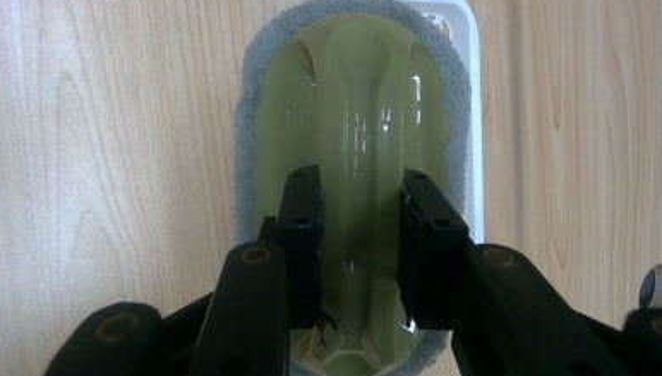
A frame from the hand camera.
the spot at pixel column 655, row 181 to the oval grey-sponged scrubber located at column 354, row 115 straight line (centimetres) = 32.0
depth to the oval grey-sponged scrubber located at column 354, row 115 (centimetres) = 8.7
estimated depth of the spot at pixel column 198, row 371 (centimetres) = 4.8
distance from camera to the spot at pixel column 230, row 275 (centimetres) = 6.6
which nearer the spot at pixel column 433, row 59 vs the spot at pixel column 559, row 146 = spot at pixel column 433, row 59
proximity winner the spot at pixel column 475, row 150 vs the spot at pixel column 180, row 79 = spot at pixel column 180, row 79
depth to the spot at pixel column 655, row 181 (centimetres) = 29.4
